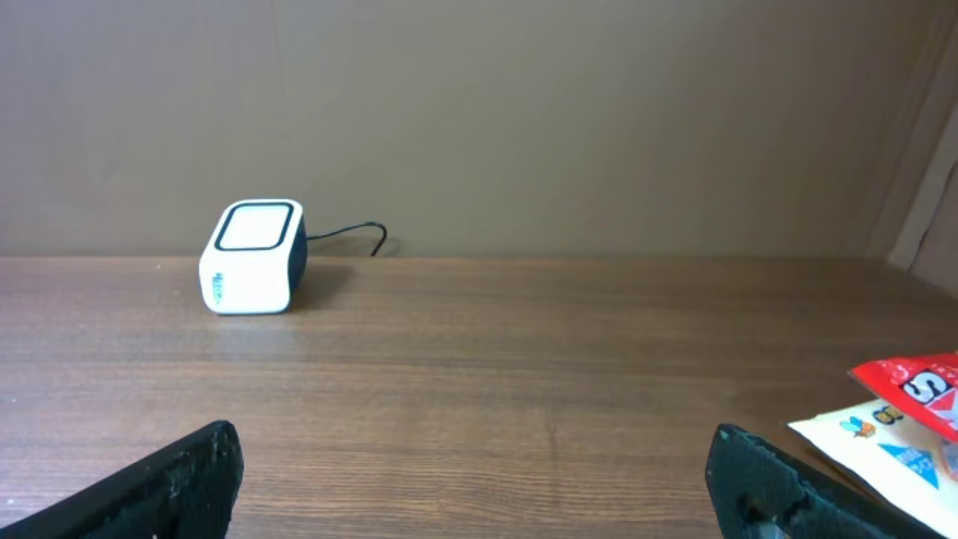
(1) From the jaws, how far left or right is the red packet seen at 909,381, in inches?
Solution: right by 10 inches
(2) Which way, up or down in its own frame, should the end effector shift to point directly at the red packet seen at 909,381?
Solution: down
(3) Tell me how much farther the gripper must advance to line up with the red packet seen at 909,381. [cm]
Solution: approx. 16 centimetres
